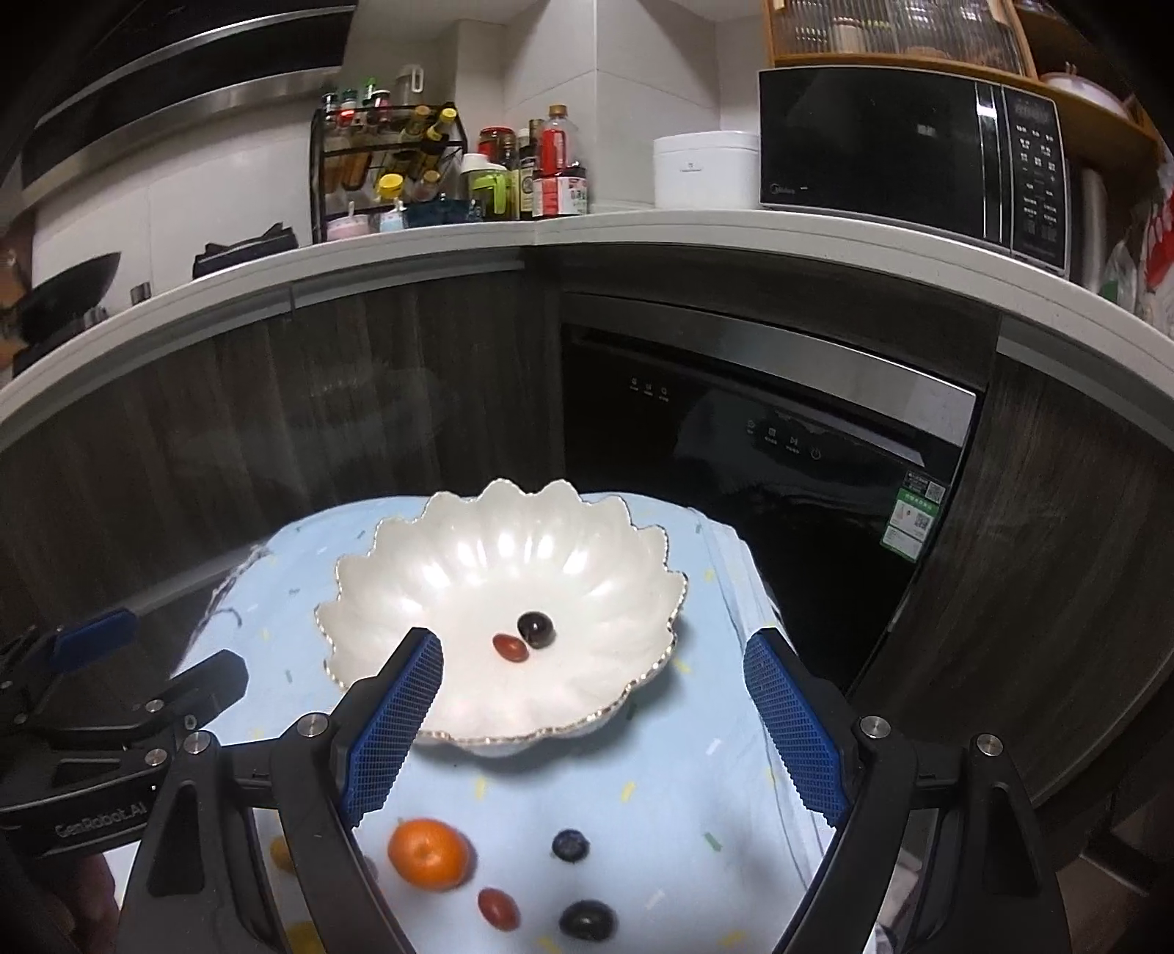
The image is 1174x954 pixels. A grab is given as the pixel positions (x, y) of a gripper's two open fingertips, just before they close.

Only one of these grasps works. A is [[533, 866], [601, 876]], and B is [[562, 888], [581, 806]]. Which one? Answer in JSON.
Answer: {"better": "B", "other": "misses"}

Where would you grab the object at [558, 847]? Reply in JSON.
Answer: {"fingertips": [[558, 812], [586, 881]]}

